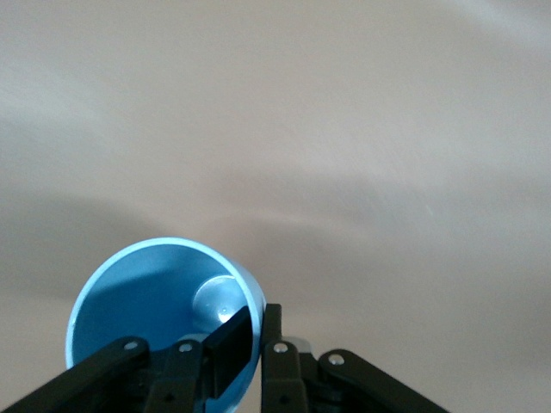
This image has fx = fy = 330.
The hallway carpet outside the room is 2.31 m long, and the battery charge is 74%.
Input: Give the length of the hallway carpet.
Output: 2.31 m
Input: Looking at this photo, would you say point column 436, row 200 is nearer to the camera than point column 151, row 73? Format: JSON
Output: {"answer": false}
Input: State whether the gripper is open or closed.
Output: Closed on the cup's wall
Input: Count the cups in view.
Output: There is one cup.
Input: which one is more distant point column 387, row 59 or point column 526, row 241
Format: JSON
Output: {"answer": "point column 526, row 241"}
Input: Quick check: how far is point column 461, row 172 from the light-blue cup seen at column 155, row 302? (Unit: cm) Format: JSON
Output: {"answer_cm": 29.1}
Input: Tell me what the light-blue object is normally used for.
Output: Holding drinks
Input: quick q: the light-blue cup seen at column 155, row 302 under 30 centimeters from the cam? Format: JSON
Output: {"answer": true}
